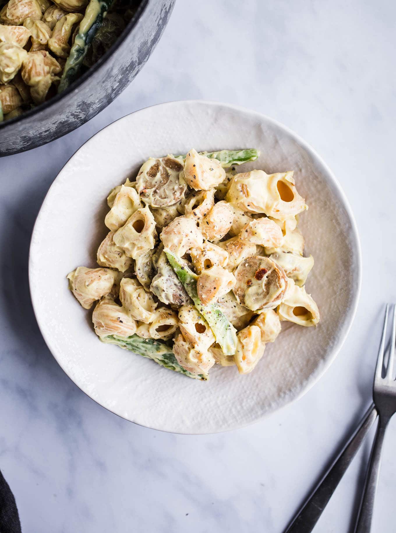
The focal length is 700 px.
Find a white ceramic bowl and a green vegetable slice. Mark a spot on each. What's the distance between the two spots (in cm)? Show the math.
White ceramic bowl: pixel (87, 228), depth ≈ 46.2 cm
Green vegetable slice: pixel (206, 310), depth ≈ 43.3 cm
Difference in the image plane ≈ 9.4 cm
Depth difference = 46.2 - 43.3 = 2.9 cm
Distance = sqrt(difference in the image plane^2 + depth difference^2) = sqrt(9.4^2 + 2.9^2) = 9.8 cm
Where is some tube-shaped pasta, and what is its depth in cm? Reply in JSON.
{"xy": [266, 193], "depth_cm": 44.2}
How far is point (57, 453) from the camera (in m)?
0.501
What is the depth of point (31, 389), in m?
0.496
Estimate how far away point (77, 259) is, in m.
0.463
